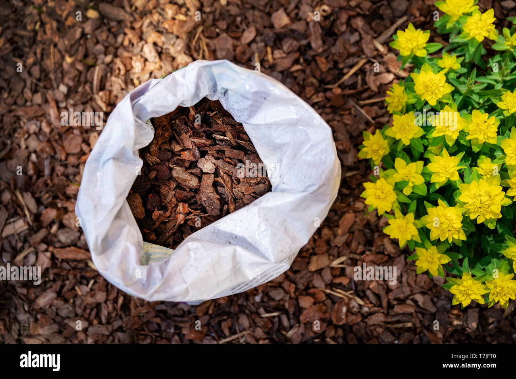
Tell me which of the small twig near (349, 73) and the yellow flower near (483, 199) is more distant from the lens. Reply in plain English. Of the two, the small twig near (349, 73) and the yellow flower near (483, 199), the farther is the small twig.
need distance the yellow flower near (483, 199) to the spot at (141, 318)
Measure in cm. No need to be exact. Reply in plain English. The distance of the yellow flower near (483, 199) from the spot at (141, 318) is about 56 centimetres.
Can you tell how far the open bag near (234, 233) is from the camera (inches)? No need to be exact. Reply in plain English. Measured from the camera, the open bag near (234, 233) is 27 inches away.
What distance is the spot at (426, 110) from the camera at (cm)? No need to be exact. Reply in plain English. Seen from the camera, the spot at (426, 110) lies at a depth of 73 centimetres.
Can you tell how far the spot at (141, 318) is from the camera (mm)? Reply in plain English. Seen from the camera, the spot at (141, 318) lies at a depth of 811 millimetres.
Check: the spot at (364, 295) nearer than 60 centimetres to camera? no
